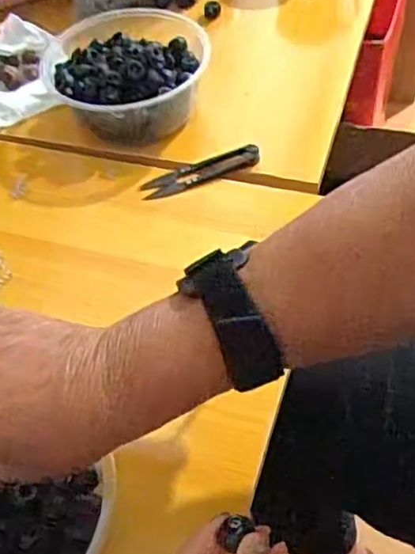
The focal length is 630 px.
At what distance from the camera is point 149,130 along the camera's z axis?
565 millimetres

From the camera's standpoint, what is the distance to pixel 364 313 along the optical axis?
0.280 metres

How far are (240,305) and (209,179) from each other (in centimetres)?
25.6

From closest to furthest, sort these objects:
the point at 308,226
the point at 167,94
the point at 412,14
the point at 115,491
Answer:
1. the point at 308,226
2. the point at 115,491
3. the point at 167,94
4. the point at 412,14

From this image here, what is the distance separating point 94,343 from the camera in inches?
11.85

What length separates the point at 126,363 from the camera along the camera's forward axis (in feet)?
0.942

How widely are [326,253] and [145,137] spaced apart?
0.331 metres

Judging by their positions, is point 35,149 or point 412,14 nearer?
point 35,149

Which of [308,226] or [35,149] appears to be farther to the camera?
[35,149]

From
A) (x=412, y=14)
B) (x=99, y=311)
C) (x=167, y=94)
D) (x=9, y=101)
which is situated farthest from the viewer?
(x=412, y=14)

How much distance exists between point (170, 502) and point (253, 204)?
0.245 meters

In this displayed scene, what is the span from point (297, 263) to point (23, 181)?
0.338 meters

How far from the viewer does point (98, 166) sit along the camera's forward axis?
0.554 m

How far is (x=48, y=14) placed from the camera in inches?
28.66

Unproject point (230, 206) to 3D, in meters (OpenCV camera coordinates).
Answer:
(0.018, -0.056, 0.510)

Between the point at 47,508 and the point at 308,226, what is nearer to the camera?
the point at 308,226

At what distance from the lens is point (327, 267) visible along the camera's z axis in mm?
275

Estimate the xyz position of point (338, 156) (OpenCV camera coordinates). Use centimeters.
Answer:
(19.5, -17.8, 94.7)

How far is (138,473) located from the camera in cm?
37.3

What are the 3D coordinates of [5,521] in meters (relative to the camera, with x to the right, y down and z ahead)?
(-0.108, 0.130, 0.329)

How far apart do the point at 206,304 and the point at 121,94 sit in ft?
0.961

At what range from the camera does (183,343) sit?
0.925 ft
